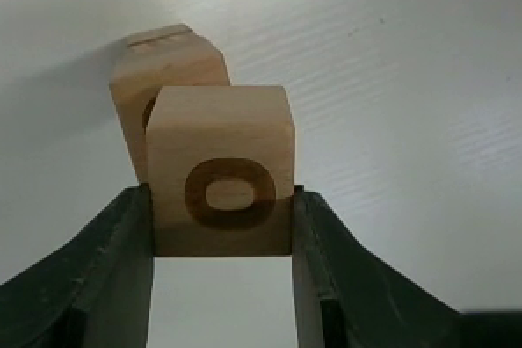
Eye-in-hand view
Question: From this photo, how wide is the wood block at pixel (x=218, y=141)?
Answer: ~2.9 cm

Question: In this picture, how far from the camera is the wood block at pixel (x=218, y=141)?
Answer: ~13.9 cm

